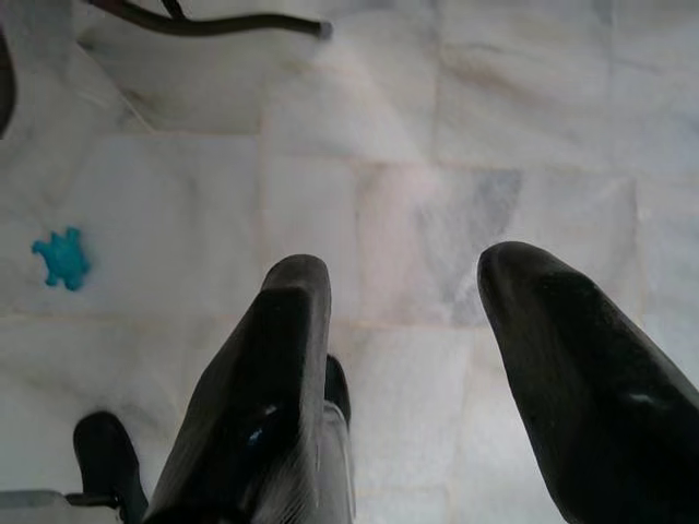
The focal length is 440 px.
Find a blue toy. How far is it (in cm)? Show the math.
Pixel: (63, 257)
Edge pixels: (53, 231), (69, 289)
Apparent span = sqrt((69 - 53)^2 + (289 - 231)^2) = 60 px
Real span ≈ 9.2 cm
Depth = focal length * real span / apparent span = 440 * 9.2 / 60 = 67.5 cm
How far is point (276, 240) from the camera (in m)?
0.67
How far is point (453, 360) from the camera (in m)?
0.65
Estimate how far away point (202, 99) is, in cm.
72.1
